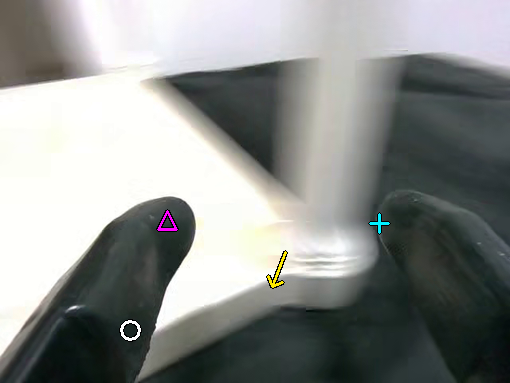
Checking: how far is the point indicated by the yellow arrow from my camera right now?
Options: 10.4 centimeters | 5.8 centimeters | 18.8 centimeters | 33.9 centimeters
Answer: 18.8 centimeters
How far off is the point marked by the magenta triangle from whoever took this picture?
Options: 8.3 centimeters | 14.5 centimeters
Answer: 8.3 centimeters
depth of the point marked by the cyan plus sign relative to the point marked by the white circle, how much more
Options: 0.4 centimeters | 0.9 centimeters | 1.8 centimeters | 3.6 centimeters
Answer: 3.6 centimeters
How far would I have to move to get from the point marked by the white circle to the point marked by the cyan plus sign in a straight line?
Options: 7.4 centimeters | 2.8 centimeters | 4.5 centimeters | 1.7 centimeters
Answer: 7.4 centimeters
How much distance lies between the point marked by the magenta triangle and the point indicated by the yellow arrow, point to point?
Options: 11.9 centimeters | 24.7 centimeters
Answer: 11.9 centimeters
